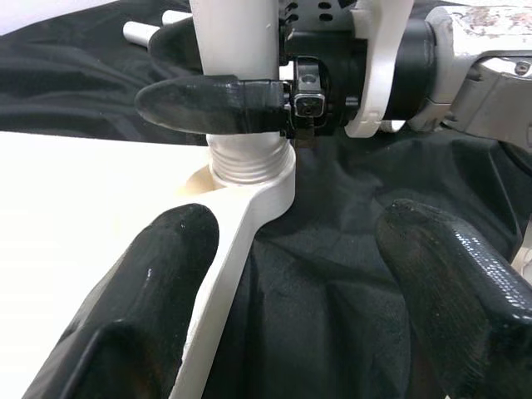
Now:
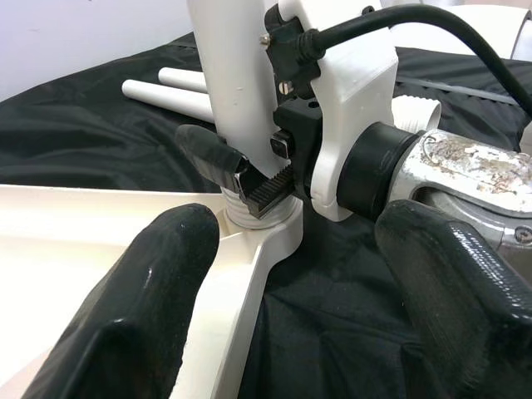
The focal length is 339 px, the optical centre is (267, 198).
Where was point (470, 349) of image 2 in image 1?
on the gripper
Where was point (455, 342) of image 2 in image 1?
on the gripper
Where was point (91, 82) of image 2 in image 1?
[90, 23]
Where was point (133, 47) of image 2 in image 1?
out of view
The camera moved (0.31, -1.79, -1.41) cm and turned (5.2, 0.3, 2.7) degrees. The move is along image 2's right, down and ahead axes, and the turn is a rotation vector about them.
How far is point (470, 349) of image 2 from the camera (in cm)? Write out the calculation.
In image 1: it moves with the camera, so can't triangulate
Depth by eye ≈ 6.0 cm
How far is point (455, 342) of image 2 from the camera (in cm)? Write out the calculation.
In image 1: it moves with the camera, so can't triangulate
Depth by eye ≈ 6.4 cm
